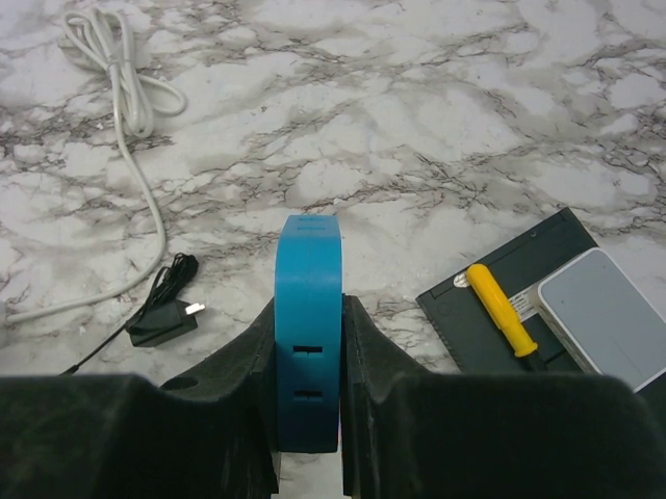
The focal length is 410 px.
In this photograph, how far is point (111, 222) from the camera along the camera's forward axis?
419 mm

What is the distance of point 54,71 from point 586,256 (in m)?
0.594

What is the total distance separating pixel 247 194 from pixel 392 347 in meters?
0.349

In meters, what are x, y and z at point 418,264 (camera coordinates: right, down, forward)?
(0.078, 0.011, 0.387)

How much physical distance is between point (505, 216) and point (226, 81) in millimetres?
331

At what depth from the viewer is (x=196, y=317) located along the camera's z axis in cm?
38.9

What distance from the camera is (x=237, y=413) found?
6.6 cm

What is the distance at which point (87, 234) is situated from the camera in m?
0.418

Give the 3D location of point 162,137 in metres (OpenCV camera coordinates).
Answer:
(-0.188, -0.125, 0.440)

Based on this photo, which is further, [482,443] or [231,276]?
[231,276]

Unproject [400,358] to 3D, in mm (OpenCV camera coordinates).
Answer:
(13, 22, 86)

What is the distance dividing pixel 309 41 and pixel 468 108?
19.3cm

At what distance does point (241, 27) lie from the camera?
469 millimetres

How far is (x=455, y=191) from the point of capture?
40.2cm

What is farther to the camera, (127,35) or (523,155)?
(127,35)

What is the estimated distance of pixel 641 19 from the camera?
435 mm

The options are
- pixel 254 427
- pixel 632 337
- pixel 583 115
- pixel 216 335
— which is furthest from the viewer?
pixel 583 115

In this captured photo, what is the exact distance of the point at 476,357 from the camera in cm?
34.1

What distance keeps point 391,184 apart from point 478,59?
0.174 meters

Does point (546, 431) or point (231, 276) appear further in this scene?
point (231, 276)

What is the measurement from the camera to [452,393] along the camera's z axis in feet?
0.111

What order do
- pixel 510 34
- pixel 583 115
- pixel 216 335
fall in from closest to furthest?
pixel 216 335 → pixel 583 115 → pixel 510 34

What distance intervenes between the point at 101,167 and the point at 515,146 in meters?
0.436
